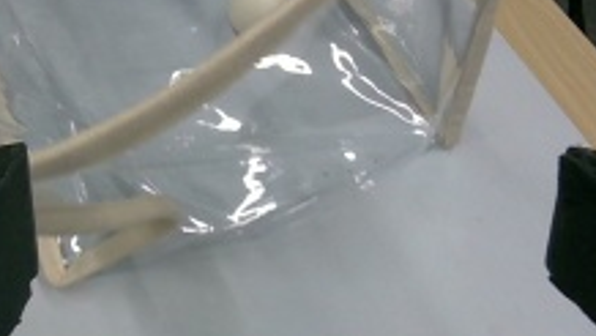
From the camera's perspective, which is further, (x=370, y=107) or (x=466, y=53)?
(x=370, y=107)

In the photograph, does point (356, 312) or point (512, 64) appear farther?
point (512, 64)

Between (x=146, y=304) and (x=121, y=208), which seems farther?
(x=146, y=304)

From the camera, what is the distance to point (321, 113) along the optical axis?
0.36 metres

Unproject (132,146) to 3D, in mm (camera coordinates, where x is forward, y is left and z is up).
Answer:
(134, 38, 5)

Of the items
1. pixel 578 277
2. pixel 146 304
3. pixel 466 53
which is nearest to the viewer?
pixel 578 277

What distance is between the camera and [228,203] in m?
0.32

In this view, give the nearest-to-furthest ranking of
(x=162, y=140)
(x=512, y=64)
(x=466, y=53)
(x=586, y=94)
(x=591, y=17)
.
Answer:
(x=466, y=53) < (x=162, y=140) < (x=512, y=64) < (x=586, y=94) < (x=591, y=17)

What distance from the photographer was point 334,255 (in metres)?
0.32

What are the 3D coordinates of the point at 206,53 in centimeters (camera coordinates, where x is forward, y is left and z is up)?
(36.4, 5.8, 7.2)

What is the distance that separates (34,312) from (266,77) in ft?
0.62

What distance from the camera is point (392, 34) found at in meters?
0.41

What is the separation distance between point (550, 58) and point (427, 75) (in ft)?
0.41

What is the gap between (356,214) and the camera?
33.7cm

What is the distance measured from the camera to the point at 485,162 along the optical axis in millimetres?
378

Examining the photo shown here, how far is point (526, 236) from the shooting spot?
35.9 centimetres

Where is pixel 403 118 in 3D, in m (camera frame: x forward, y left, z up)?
(0.379, -0.065, 0.031)

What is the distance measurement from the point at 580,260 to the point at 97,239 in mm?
244

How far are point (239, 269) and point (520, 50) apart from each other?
0.940 ft

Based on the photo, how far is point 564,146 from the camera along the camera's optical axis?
40.2 centimetres

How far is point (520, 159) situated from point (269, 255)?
17.8 cm

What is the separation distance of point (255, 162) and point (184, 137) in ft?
0.14

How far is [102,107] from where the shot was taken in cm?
32.6
